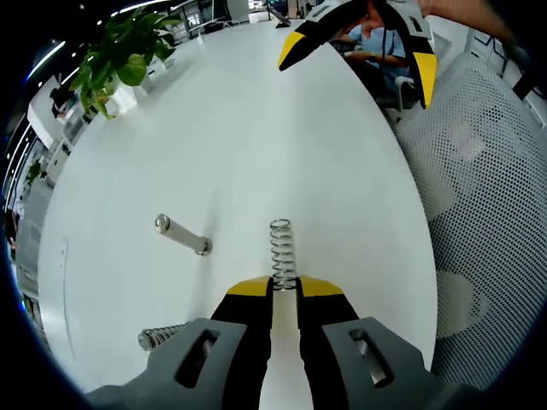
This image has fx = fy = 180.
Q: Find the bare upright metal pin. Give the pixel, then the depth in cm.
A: (181, 235), 10.3 cm
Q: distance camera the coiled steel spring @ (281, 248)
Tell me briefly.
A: 13.4 cm, roughly.
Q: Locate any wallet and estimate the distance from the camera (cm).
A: I don't see the wallet anywhere in the frame.
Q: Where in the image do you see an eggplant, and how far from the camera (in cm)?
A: I don't see an eggplant.
